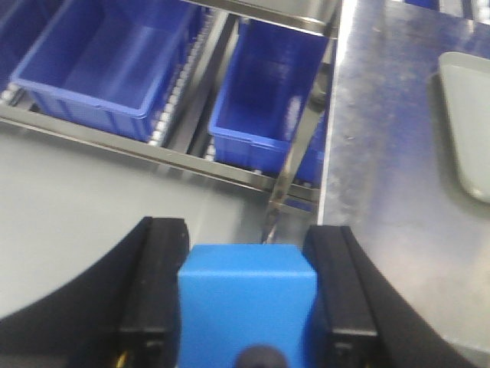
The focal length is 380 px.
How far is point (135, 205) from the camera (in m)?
0.994
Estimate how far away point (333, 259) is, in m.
0.095
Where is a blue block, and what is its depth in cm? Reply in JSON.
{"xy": [247, 294], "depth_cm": 9.0}
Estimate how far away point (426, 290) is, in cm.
30.8
